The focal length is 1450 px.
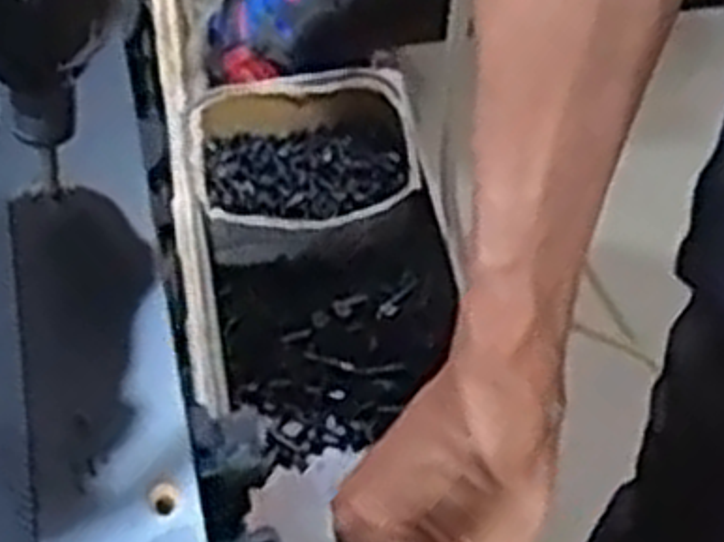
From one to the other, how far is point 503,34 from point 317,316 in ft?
1.017

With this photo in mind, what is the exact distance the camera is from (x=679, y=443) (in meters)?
1.090

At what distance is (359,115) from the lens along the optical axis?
83.0 cm

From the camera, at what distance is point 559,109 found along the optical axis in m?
0.498

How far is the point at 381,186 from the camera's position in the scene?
0.826 meters

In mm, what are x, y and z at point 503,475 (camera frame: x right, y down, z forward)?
(51, 74, 540)

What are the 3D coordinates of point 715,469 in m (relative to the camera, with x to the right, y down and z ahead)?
(0.258, 0.144, 1.089)

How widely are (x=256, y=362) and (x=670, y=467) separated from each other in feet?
1.474

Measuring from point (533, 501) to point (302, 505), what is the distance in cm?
23.4

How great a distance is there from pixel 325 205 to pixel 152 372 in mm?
453

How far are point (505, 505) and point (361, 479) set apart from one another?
2.24 inches

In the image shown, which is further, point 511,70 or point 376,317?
point 376,317

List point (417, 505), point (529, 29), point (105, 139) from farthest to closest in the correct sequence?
1. point (417, 505)
2. point (529, 29)
3. point (105, 139)

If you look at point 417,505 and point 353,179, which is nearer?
point 417,505

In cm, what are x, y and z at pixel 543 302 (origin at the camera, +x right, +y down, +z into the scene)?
(6.6, 1.1, 53.3)

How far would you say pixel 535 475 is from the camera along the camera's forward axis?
540 millimetres

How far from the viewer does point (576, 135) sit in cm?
50.7

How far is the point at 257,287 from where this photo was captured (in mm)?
777

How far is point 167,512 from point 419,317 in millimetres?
421

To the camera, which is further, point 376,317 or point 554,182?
point 376,317

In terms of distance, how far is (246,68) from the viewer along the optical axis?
902 mm

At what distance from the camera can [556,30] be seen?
48.6 cm

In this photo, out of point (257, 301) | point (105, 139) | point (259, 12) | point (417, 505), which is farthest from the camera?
point (259, 12)
